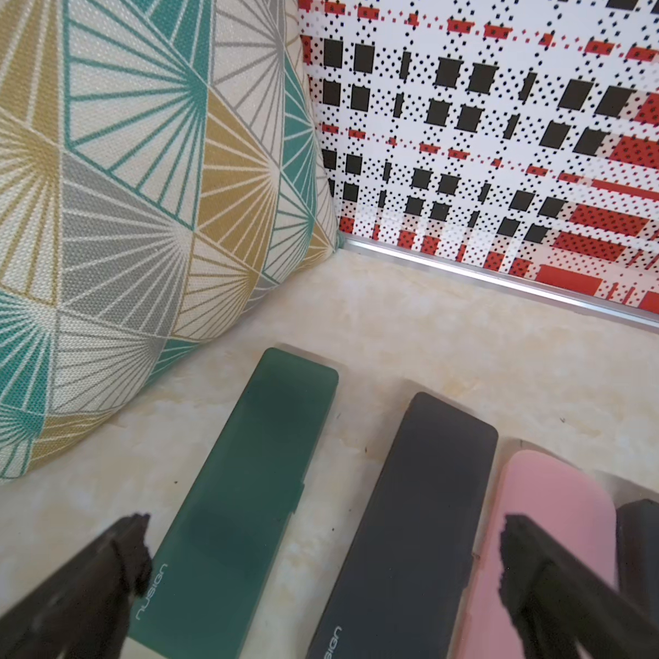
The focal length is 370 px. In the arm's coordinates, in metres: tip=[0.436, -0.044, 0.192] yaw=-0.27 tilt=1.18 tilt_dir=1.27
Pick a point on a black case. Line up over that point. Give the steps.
Black case: at (414, 529)
Where the gripper would land: (301, 612)
Error right in the picture ≈ 0.071 m
Error up in the picture ≈ 0.038 m
Picture right, in the arm's axes = (cos(yaw), sin(yaw)) = (cos(-0.27), sin(-0.27)) = (0.964, -0.267)
Picture up, in the arm's axes = (-sin(yaw), cos(yaw)) = (0.267, 0.964)
Move = error right × picture right + error up × picture up = 0.071 × (0.964, -0.267) + 0.038 × (0.267, 0.964) = (0.079, 0.018) m
New position = tip + move = (0.436, -0.044) + (0.079, 0.018) = (0.515, -0.026) m
Distance to move = √(0.079² + 0.018²) = 0.081 m
Lined up to begin with (within 0.02 m)? 0.081 ≥ 0.02, so no
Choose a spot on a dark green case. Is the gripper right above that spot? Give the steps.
Dark green case: at (243, 502)
Where the gripper would land: (301, 612)
Error right in the picture ≈ -0.041 m
Error up in the picture ≈ 0.053 m
Picture right, in the arm's axes = (cos(yaw), sin(yaw)) = (cos(-0.27), sin(-0.27)) = (0.964, -0.267)
Picture up, in the arm's axes = (-sin(yaw), cos(yaw)) = (0.267, 0.964)
Move = error right × picture right + error up × picture up = -0.041 × (0.964, -0.267) + 0.053 × (0.267, 0.964) = (-0.025, 0.062) m
New position = tip + move = (0.436, -0.044) + (-0.025, 0.062) = (0.411, 0.018) m
Distance to move = √((-0.025)² + 0.062²) = 0.067 m
Lined up (within 0.02 m)? 0.067 ≥ 0.02, so no
